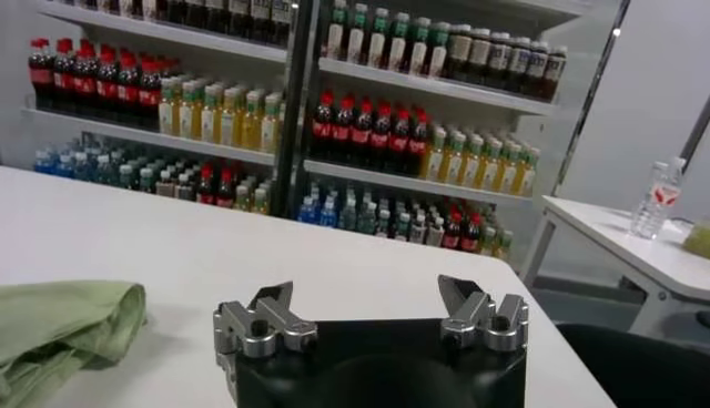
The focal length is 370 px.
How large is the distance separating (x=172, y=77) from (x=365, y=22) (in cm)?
71.9

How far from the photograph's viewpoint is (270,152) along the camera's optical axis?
4.413 feet

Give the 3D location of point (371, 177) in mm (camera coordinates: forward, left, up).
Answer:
(1359, -44, 112)

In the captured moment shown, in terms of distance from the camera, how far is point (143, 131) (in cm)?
129.1

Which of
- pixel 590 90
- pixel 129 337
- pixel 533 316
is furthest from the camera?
pixel 590 90

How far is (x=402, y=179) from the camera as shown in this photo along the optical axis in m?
1.362

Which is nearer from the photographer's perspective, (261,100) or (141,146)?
(261,100)

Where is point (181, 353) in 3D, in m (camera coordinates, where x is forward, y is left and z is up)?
(0.342, 0.167, -0.136)

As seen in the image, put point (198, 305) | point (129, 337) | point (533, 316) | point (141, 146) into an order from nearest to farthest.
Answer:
point (129, 337), point (198, 305), point (533, 316), point (141, 146)

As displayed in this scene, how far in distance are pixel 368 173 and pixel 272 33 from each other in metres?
0.587

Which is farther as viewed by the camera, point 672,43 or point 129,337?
point 672,43

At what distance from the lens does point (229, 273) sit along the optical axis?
47.6 cm

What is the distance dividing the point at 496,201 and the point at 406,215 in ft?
1.134

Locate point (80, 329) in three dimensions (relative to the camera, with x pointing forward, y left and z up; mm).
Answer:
(302, 231, -101)

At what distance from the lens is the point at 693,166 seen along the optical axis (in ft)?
6.375

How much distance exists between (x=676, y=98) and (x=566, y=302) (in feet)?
4.015

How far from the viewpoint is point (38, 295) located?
32.2 centimetres

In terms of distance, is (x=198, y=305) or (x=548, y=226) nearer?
(x=198, y=305)

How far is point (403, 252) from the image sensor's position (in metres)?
0.629

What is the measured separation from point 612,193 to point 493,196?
1.085 m

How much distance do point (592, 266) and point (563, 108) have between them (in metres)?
1.330

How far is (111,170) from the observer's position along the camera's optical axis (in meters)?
1.360

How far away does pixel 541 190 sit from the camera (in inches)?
54.22
